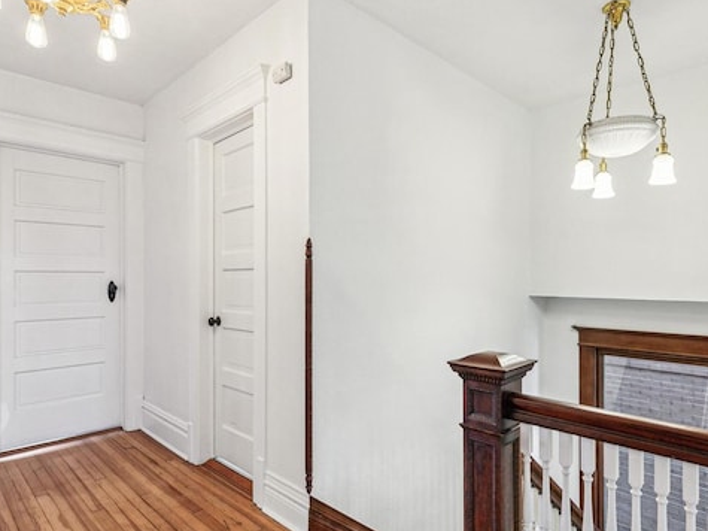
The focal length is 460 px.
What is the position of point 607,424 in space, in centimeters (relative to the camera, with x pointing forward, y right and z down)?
(114, 66, 41)

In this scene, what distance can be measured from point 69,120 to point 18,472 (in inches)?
93.2

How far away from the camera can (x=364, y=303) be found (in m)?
2.45

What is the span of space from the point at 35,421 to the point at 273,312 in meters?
2.24

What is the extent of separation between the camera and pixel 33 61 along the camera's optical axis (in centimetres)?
318

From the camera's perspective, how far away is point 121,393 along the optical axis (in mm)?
3748

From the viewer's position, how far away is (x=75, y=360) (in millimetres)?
3581

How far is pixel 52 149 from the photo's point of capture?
11.4ft

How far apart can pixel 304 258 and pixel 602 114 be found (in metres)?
2.81

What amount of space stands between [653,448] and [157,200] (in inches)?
137

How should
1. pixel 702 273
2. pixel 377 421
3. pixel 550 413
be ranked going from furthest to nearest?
pixel 702 273, pixel 377 421, pixel 550 413

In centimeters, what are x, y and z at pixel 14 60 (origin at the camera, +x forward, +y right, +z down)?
(316, -213, -129)

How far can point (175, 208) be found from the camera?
3349mm

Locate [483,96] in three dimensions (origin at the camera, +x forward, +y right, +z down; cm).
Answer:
(341, 97, -126)

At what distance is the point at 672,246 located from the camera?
3181 mm

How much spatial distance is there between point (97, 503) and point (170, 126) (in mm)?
2416

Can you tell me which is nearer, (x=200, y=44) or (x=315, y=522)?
(x=315, y=522)

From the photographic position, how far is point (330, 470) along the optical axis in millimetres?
2227

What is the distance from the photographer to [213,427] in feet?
10.1

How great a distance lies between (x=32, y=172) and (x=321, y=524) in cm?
309

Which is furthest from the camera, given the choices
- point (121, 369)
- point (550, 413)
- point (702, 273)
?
point (121, 369)

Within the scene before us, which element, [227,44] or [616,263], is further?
[616,263]

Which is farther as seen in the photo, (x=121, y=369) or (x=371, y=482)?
(x=121, y=369)
